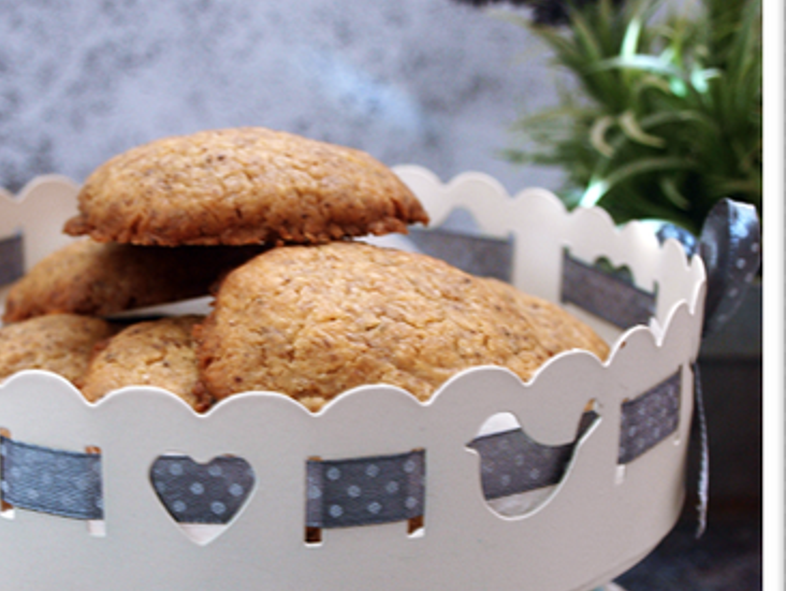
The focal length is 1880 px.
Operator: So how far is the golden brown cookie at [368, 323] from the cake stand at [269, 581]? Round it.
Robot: 0.07 metres
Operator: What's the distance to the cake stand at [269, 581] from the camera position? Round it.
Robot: 0.47 metres
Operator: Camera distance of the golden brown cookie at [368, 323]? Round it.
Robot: 0.48 metres
